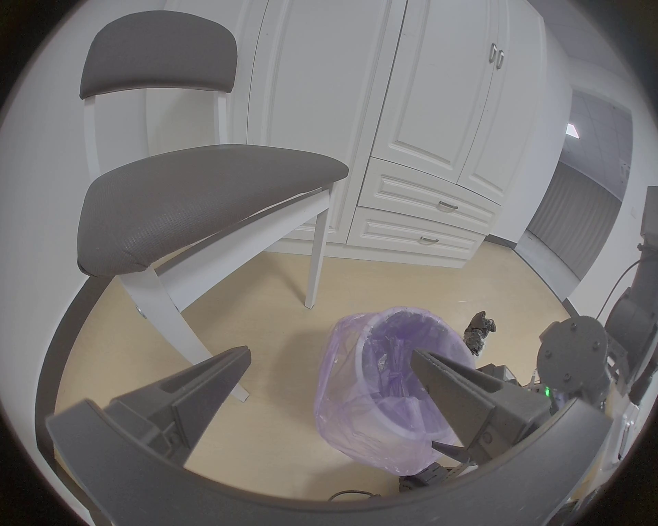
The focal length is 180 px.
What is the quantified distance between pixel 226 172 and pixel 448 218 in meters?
0.845

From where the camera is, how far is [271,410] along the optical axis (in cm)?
32.3

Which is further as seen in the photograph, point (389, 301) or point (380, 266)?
point (380, 266)

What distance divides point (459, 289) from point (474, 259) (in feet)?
1.754

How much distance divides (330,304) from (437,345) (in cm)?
37.1

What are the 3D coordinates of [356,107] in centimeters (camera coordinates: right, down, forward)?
(8.5, -47.0, 42.2)

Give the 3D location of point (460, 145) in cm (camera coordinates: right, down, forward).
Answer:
(49.6, -44.6, 49.4)

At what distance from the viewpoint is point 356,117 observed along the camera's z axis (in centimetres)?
44.3

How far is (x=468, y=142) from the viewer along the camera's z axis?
48.5 centimetres

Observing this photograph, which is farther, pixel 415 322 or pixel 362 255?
pixel 362 255

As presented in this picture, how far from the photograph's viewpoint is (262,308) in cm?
53.6

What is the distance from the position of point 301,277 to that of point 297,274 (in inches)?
1.00

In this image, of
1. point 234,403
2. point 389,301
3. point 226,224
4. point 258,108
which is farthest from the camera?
point 389,301

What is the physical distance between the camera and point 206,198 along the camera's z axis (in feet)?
0.329

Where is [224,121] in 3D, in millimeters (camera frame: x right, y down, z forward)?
(-288, -393, 365)

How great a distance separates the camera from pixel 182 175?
0.426ft

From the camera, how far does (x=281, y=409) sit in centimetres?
32.9

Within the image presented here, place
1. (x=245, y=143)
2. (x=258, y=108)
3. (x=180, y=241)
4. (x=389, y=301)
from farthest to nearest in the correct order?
1. (x=389, y=301)
2. (x=245, y=143)
3. (x=258, y=108)
4. (x=180, y=241)

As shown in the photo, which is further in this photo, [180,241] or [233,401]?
[233,401]

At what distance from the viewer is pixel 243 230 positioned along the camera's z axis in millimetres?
172

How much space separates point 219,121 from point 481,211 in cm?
109.8

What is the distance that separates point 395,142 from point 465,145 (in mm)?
305

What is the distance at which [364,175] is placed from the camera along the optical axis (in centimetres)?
56.9
